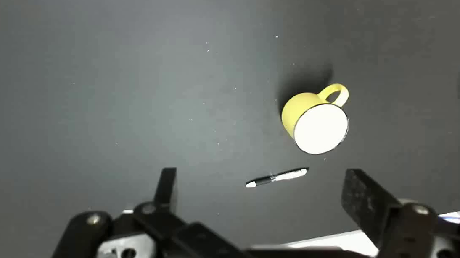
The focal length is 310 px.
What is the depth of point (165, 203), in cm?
12.3
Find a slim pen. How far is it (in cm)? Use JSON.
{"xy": [278, 176], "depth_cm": 66.3}
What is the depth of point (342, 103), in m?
0.576
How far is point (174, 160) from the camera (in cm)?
62.4
